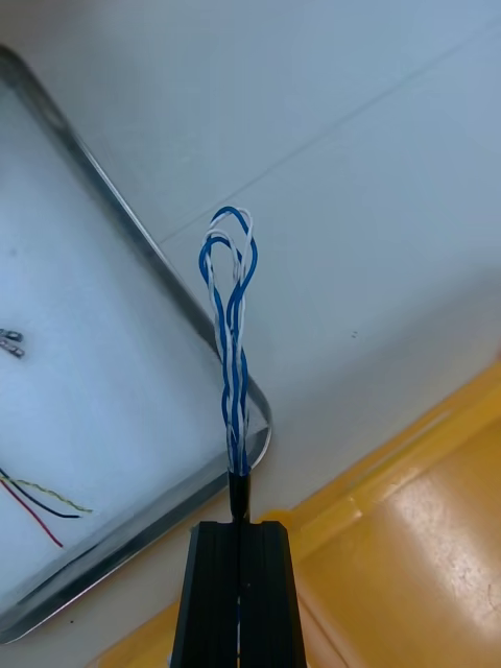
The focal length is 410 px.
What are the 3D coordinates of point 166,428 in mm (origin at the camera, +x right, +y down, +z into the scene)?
(-55, 69, 299)

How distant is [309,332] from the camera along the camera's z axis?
0.312m

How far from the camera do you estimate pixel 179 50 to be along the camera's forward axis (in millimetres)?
307

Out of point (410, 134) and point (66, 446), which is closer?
point (66, 446)

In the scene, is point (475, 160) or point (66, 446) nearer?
point (66, 446)

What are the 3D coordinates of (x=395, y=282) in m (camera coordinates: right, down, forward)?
(0.118, -0.039, 0.316)

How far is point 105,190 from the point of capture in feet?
0.989

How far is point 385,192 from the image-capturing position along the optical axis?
0.316 metres

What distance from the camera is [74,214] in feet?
0.976

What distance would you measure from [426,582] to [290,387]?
0.182m

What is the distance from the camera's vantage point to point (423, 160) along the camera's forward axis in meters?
0.318

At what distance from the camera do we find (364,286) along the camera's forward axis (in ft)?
1.033

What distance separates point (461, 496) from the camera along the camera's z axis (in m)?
0.314

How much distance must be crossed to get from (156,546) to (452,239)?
32.5 cm

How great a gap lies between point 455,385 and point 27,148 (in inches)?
14.42

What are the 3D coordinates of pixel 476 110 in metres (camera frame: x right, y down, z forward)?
(0.185, -0.176, 0.320)

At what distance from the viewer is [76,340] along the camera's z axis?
29.6 cm

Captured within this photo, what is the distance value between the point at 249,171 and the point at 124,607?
33.9 centimetres

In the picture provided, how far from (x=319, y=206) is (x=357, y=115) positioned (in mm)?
77

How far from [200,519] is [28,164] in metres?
0.289
